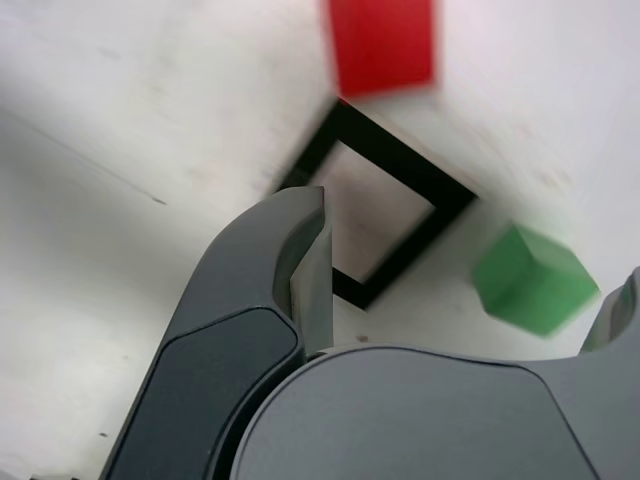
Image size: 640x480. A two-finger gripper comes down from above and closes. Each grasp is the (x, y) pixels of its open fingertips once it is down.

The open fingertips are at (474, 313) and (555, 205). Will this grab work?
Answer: Yes

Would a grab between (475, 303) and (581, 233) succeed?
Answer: Yes

